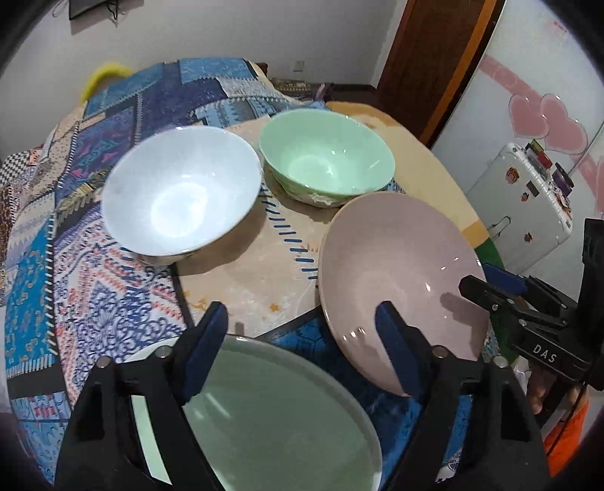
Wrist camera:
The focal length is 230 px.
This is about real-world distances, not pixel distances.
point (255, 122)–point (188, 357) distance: 28.4 cm
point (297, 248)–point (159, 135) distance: 18.0 cm
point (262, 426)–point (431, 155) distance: 36.5 cm
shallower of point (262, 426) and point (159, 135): point (262, 426)
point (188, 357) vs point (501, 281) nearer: point (188, 357)
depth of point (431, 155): 28.1 cm
